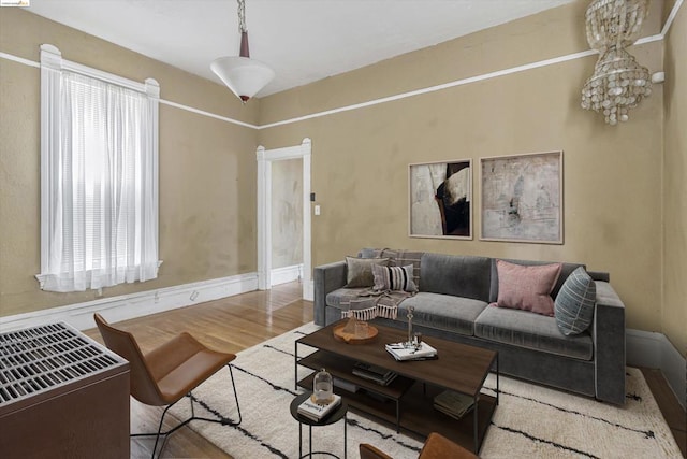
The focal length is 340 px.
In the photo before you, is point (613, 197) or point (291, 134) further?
point (291, 134)

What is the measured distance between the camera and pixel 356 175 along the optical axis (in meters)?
4.59

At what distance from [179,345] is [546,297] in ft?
9.43

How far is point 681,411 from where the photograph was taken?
2.17m

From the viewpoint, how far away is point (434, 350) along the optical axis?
212 cm

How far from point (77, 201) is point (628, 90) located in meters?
5.32

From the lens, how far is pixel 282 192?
6281 mm

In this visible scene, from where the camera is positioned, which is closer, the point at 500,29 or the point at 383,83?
the point at 500,29

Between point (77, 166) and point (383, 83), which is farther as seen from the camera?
point (383, 83)

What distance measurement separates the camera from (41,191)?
3396mm

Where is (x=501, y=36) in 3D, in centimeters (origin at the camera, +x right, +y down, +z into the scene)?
(166, -202, 353)

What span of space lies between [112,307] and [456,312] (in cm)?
387

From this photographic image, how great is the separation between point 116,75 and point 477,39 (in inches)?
163

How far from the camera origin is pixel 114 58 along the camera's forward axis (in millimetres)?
3957

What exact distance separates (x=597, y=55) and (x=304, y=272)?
4.18m

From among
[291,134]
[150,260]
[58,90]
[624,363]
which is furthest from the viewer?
[291,134]

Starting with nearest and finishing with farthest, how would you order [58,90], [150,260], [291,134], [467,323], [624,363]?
[624,363] < [467,323] < [58,90] < [150,260] < [291,134]

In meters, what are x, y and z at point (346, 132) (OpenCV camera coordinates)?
(0.04, -1.33, 4.66)

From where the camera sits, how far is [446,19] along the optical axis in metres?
3.46

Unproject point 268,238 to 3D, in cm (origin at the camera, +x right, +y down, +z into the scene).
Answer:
(-127, 15, 573)

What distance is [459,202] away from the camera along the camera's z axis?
12.4ft

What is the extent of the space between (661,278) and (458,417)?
7.52 ft

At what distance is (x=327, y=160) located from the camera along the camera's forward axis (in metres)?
4.87
